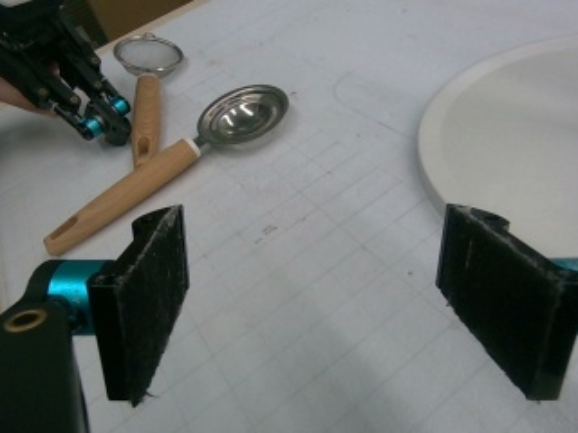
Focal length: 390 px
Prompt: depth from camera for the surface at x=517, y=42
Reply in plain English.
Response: 30.3 cm or so.

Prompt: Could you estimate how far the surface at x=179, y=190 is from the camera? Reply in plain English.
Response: Maybe 27.7 cm.

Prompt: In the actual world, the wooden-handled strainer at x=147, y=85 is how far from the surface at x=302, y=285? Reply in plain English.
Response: Straight line: 26.3 cm.

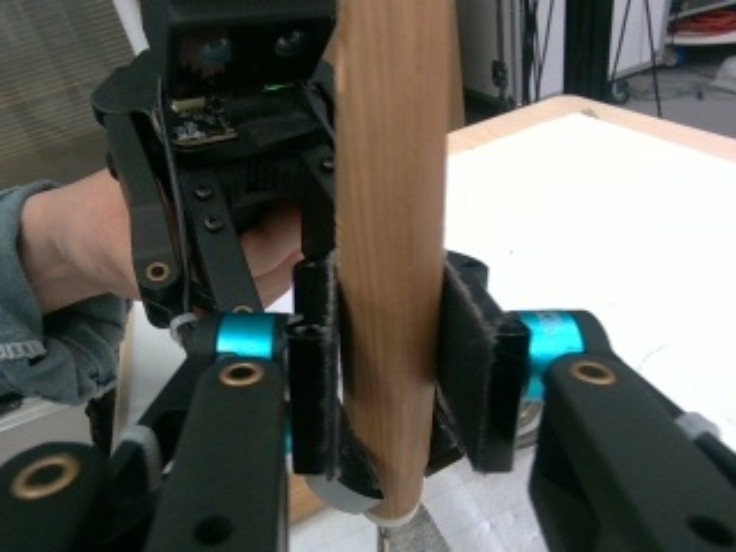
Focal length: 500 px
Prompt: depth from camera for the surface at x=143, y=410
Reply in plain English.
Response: 31.8 cm or so.

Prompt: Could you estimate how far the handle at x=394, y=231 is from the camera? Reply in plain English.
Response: Maybe 8.1 cm.

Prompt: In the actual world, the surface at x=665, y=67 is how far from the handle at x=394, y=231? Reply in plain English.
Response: Straight line: 287.4 cm.

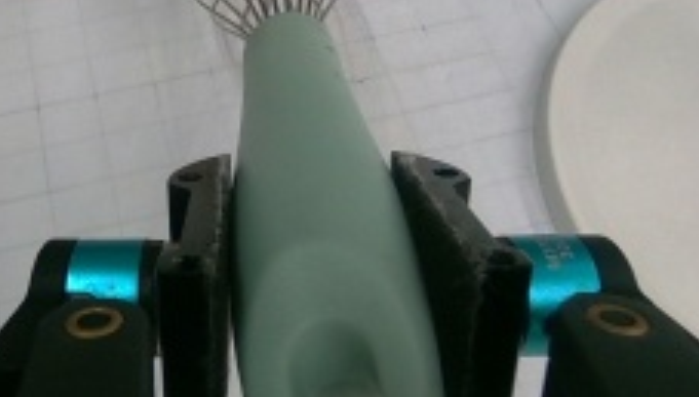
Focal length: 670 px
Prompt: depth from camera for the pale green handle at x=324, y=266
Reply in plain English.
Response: 8.2 cm or so.

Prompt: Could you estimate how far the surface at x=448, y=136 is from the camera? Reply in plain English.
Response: Maybe 27.3 cm.

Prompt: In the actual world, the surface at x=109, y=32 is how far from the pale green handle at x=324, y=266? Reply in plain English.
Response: Straight line: 23.0 cm.

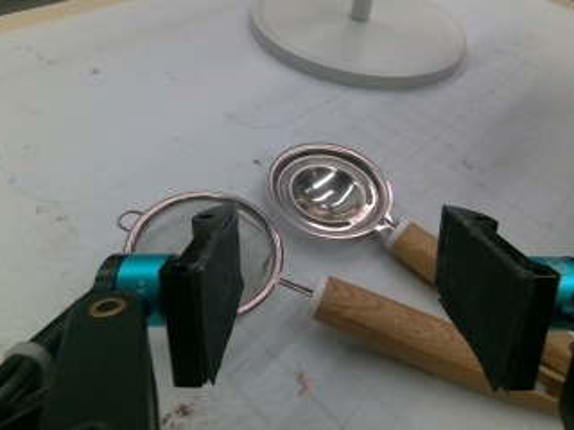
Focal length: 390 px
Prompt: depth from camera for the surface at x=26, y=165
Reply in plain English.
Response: 23.3 cm or so.

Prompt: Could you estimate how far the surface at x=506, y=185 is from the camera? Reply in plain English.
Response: Maybe 25.7 cm.

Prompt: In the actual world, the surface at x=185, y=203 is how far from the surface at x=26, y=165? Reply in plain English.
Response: Straight line: 11.3 cm.

